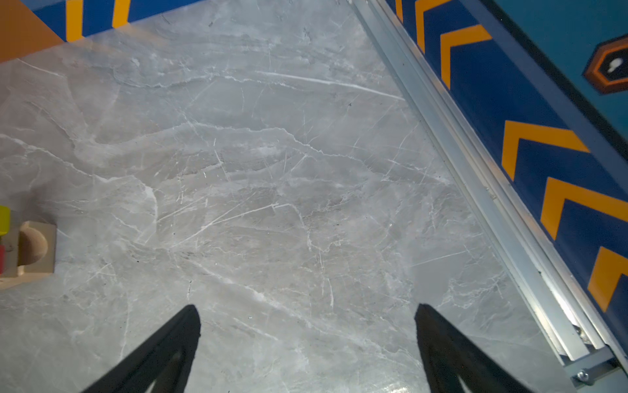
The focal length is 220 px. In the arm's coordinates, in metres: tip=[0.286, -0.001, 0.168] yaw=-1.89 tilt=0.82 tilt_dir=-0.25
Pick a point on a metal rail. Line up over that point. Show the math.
Metal rail: at (476, 190)
Spot straight below the gripper: (316, 292)
Offset right in the image ≈ 0.204 m
Offset up in the image ≈ 0.107 m
Image right, in the arm's axes = (cos(yaw), sin(yaw)) = (cos(-1.89), sin(-1.89)) = (-0.314, -0.949)
Image up, in the arm's axes = (-sin(yaw), cos(yaw)) = (0.949, -0.314)
Move = offset right × image right + offset up × image up = 0.204 × (-0.314, -0.949) + 0.107 × (0.949, -0.314) = (0.037, -0.227) m
Goal = tip + move = (0.286, -0.001) + (0.037, -0.227) = (0.323, -0.228) m
Distance to move = √(0.037² + (-0.227)²) = 0.230 m
Already lined up (within 0.02 m)? 0.230 ≥ 0.02, so no
